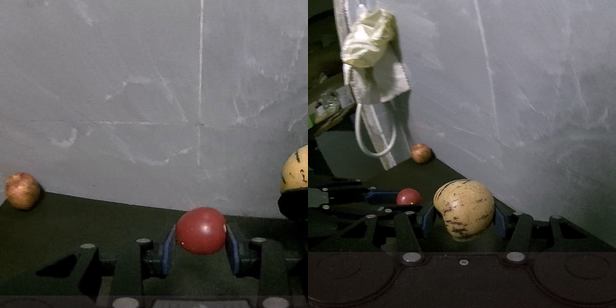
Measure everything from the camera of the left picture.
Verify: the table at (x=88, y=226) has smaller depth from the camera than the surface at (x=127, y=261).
Nope
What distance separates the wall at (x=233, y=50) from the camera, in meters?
0.252
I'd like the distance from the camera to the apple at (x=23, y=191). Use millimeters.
389
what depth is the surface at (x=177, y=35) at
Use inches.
10.3
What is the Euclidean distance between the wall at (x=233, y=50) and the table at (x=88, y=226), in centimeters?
31.2
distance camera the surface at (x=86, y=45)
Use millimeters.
294
